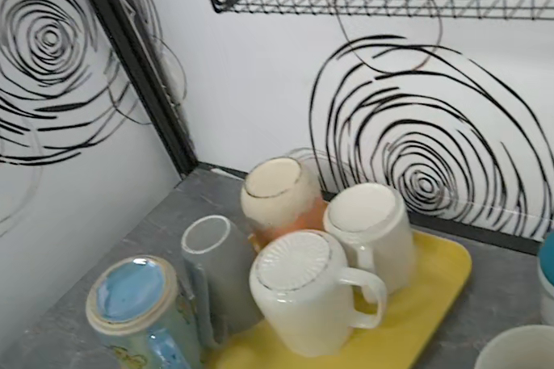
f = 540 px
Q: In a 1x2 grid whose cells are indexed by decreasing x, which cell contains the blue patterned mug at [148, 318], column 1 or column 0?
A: column 1
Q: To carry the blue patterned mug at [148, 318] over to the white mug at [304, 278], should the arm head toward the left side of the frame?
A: no
